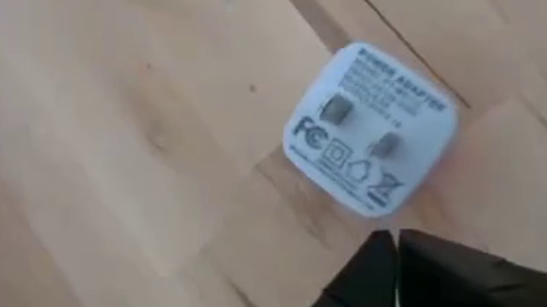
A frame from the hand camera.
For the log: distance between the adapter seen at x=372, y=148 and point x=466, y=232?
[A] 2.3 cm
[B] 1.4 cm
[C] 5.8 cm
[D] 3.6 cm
D
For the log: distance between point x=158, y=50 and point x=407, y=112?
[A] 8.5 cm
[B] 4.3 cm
A
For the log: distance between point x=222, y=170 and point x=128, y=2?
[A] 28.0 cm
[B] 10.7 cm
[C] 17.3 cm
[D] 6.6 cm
D
